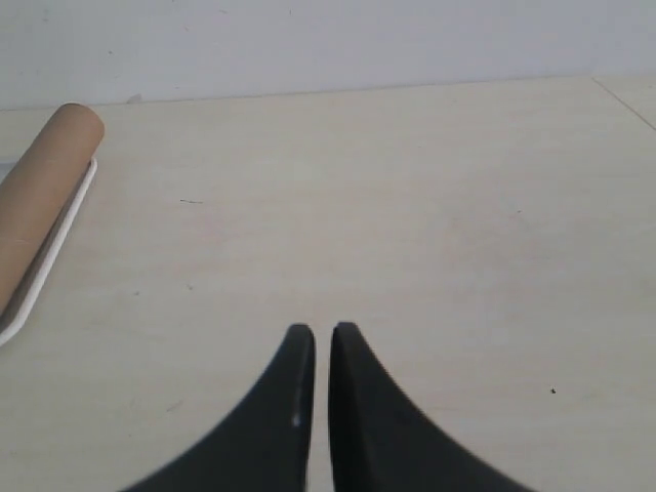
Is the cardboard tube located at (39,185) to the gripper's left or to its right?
left
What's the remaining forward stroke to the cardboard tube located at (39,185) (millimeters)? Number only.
311
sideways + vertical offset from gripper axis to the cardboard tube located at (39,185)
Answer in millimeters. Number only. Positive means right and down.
[-235, 46]
